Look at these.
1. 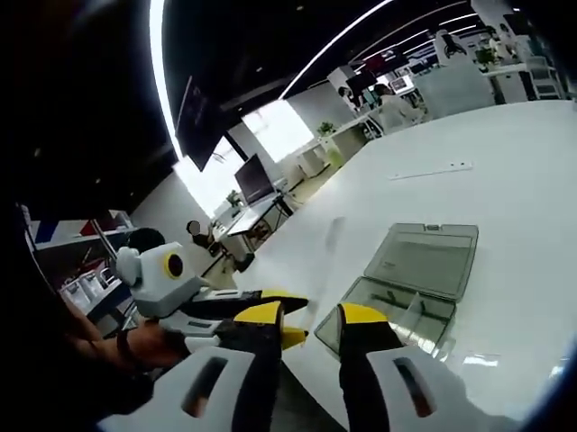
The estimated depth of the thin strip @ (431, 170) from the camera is 44.8 centimetres.
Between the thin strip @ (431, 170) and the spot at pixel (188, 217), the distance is 443.7 centimetres.
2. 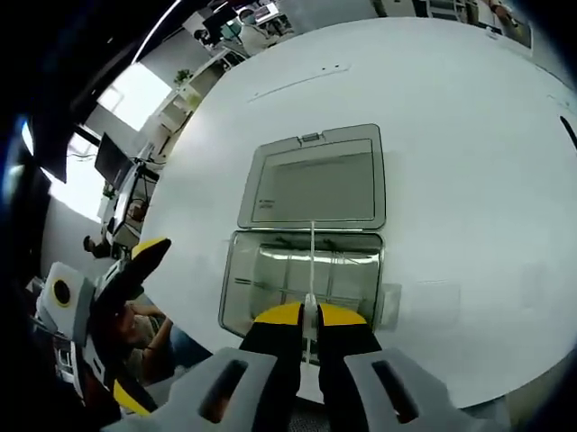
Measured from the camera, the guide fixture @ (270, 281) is 21.9 centimetres away.
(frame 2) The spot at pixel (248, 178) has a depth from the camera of 23.8 centimetres.
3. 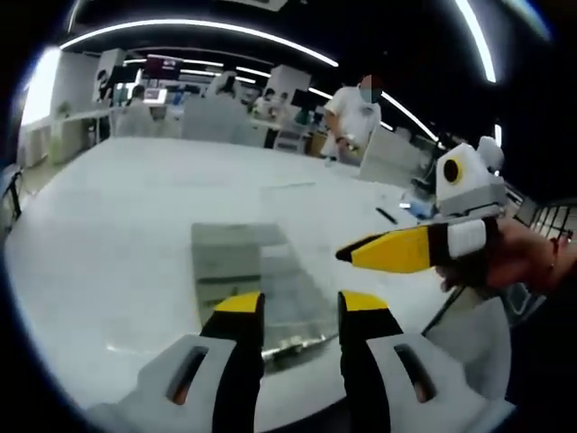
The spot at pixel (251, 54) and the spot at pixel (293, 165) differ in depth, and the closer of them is the spot at pixel (293, 165).
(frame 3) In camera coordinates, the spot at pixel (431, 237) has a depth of 9.0 centimetres.
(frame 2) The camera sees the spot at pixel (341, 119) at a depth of 26.2 centimetres.
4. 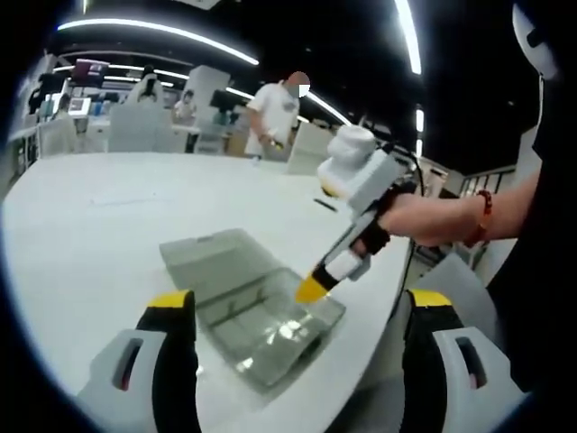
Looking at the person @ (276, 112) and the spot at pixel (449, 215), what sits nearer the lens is the spot at pixel (449, 215).
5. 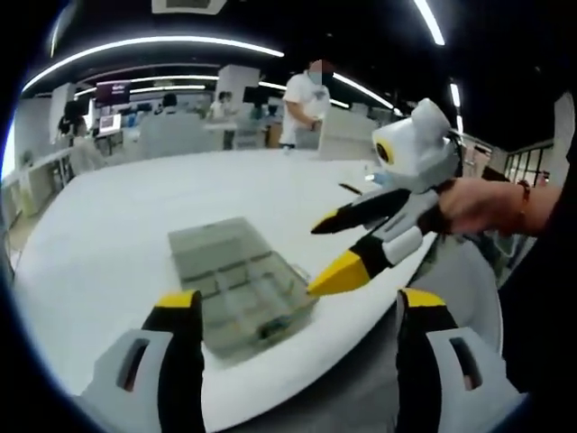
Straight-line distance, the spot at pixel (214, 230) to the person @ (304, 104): 143.7 centimetres.
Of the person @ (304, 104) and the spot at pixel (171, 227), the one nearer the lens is the spot at pixel (171, 227).
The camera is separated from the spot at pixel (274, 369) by 17.4 centimetres.
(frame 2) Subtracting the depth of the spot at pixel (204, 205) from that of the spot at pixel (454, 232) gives -19.7 centimetres.
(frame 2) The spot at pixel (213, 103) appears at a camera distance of 60.7 centimetres.
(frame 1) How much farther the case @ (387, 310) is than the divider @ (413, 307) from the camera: 5.9 centimetres.
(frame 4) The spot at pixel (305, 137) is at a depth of 118.6 centimetres.
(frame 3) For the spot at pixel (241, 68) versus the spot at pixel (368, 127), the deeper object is the spot at pixel (241, 68).
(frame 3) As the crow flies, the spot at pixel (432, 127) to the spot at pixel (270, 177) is 559.2 centimetres.
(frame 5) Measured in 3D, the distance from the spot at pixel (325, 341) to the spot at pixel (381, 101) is 548.3 centimetres.
